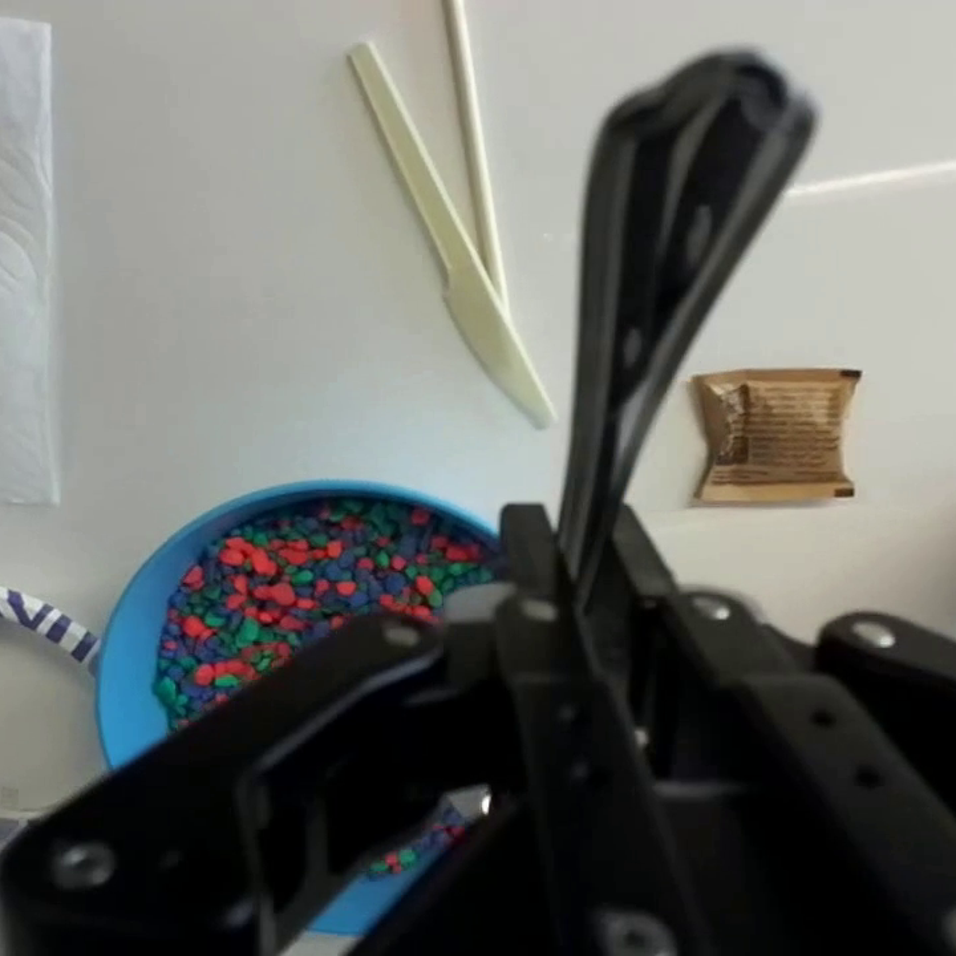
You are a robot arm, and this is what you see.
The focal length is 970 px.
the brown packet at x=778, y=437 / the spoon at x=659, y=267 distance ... 25.3 centimetres
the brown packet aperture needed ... 4.8 centimetres
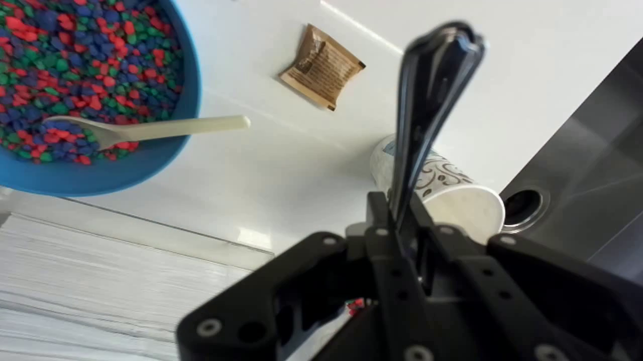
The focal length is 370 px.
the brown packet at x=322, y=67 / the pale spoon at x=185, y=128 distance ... 12.2 centimetres
